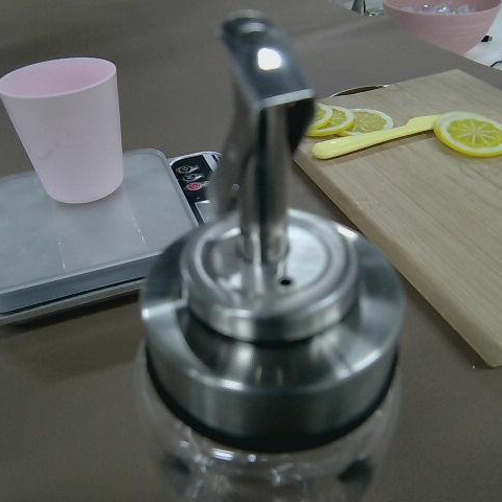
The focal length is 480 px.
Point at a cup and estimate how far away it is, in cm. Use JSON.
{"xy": [61, 101], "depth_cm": 28.8}
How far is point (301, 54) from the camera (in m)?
0.662
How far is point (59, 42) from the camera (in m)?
0.792
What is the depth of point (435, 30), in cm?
80.1
